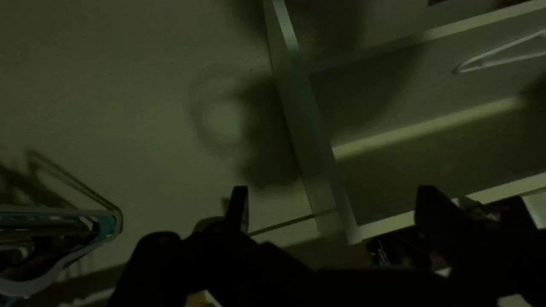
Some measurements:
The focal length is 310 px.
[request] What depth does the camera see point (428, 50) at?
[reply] 0.374 m
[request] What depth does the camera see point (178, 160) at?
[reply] 0.715 m
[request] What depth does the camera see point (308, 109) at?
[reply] 0.334 m
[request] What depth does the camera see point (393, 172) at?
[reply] 0.698 m
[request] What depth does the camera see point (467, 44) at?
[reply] 0.386 m
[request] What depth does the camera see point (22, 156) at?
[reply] 0.666 m
